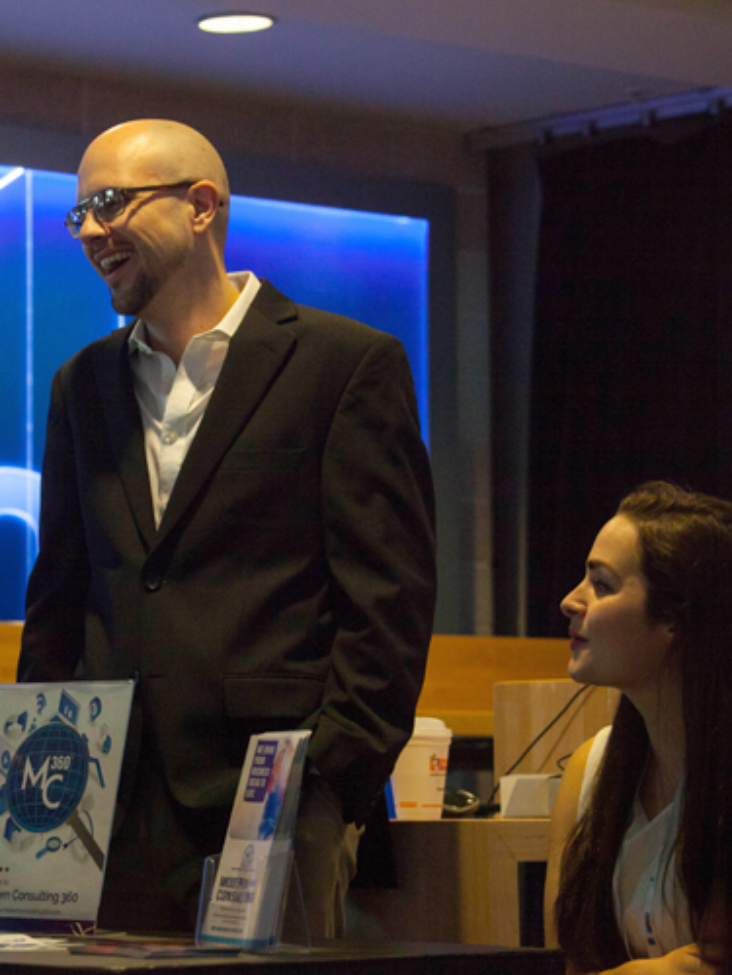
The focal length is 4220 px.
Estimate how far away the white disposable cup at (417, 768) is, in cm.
530.4
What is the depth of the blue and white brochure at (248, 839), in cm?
411.3
